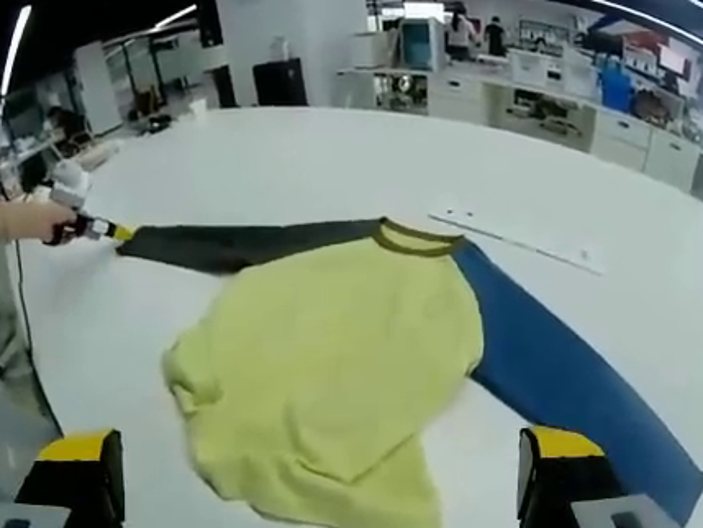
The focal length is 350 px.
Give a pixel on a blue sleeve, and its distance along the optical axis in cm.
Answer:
[572, 389], 27.7 cm

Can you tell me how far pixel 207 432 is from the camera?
0.864 feet

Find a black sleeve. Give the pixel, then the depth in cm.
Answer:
(244,243), 49.5 cm

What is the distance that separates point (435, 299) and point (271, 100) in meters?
2.73

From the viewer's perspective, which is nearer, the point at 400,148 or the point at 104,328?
the point at 104,328

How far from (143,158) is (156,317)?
2.959ft

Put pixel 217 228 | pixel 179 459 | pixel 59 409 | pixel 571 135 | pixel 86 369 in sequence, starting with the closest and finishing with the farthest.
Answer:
pixel 179 459 → pixel 59 409 → pixel 86 369 → pixel 217 228 → pixel 571 135

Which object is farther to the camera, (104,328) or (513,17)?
(513,17)

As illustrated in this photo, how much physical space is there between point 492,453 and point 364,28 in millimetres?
3631

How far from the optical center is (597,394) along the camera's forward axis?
0.27 metres

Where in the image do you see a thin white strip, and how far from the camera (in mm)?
(517, 243), 472 mm

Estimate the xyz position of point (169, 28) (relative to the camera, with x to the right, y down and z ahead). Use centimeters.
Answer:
(-302.3, -420.1, 441.5)

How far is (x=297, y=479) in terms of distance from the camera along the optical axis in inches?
8.81

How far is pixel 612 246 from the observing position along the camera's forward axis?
45.4cm

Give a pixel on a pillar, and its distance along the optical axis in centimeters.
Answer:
[292, 2], 223.2 centimeters

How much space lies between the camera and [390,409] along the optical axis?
282 millimetres

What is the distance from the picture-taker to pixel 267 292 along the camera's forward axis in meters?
0.41

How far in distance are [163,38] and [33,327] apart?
251.10 inches

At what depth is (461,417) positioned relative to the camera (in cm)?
27.5

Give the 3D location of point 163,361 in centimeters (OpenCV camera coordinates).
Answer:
(-21.1, 10.9, 33.9)

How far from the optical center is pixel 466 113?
2.15 metres

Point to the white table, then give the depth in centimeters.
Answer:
(292, 151), 83.8 centimeters
